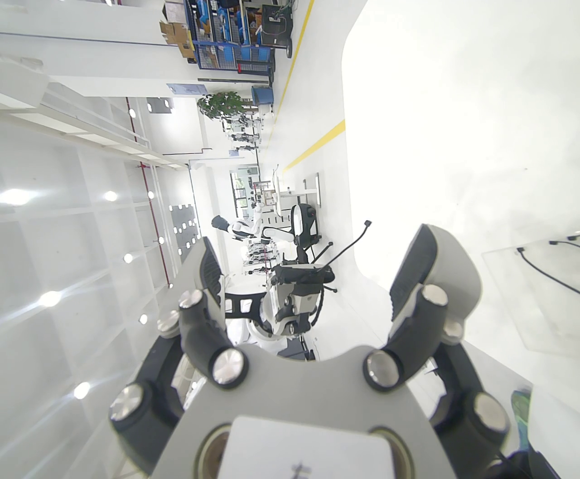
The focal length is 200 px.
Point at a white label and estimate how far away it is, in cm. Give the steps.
Position in the image: (263, 448)
Opposite edges: (226, 447), (389, 447)
Apparent span = 389 - 226 = 163 px
True span: about 3.3 cm
Depth = focal length * true span / apparent span = 200 * 3.3 / 163 = 4.0 cm
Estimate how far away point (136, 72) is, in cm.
405.2
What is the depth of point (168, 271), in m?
6.131
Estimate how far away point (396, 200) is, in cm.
38.4
